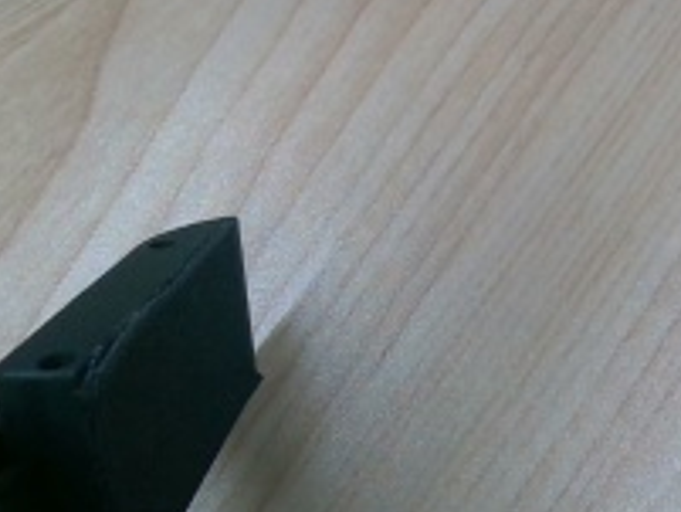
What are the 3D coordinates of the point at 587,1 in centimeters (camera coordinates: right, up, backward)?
(4.5, 4.6, -12.7)

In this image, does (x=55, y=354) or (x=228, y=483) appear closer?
(x=55, y=354)

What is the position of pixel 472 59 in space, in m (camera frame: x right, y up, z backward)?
(0.023, 0.034, -0.125)

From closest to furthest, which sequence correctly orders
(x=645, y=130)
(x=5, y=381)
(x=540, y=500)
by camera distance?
(x=5, y=381) → (x=540, y=500) → (x=645, y=130)

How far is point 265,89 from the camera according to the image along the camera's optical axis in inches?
5.07

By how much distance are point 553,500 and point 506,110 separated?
0.063 m

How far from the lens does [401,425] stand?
10.0 centimetres

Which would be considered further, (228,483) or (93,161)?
(93,161)

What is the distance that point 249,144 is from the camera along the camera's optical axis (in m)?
0.124

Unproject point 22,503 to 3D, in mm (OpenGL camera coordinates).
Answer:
(-25, -20, -64)

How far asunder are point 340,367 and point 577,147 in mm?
51

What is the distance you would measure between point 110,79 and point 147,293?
0.238ft

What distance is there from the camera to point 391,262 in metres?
0.111

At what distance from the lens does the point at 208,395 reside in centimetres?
8.3

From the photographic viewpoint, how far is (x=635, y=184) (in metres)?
0.110

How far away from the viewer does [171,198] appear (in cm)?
12.2

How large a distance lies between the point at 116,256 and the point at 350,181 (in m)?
0.037

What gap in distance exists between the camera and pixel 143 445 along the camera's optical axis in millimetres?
70

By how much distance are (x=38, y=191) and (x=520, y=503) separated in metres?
0.088

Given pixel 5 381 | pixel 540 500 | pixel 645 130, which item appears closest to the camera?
pixel 5 381

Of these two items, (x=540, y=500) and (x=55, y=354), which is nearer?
(x=55, y=354)

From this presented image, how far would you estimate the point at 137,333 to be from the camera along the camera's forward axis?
69 millimetres

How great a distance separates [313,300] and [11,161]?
56 mm
